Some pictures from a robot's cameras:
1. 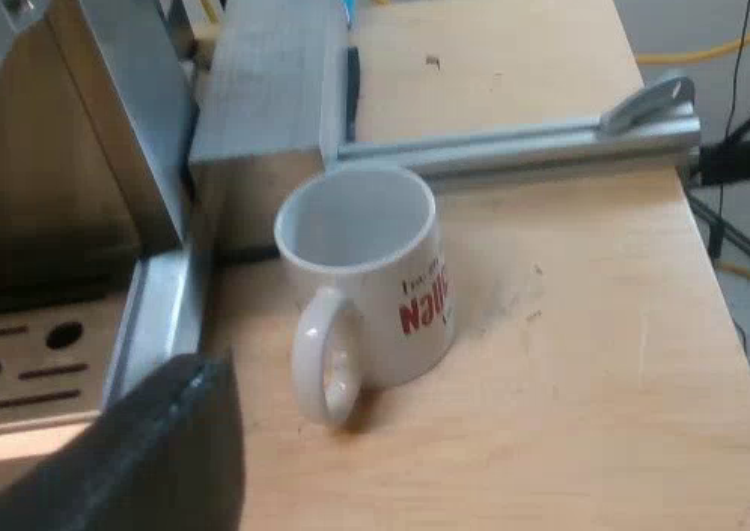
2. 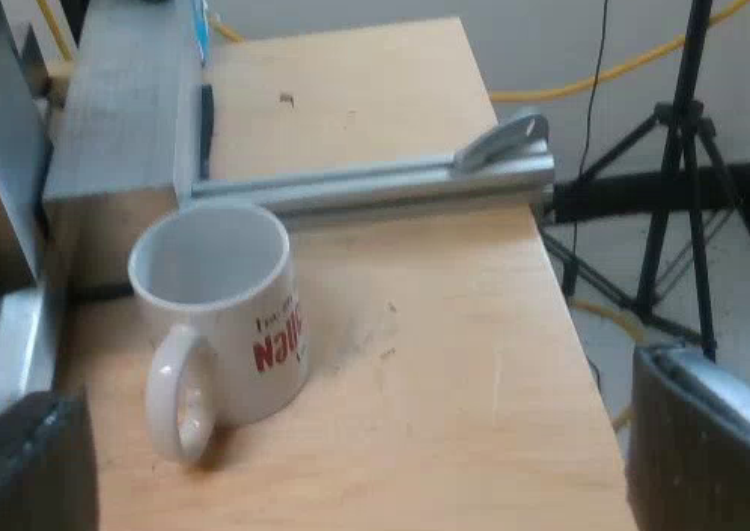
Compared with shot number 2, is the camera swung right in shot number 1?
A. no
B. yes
A

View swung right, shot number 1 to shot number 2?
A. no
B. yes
B

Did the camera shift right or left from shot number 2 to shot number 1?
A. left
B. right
A

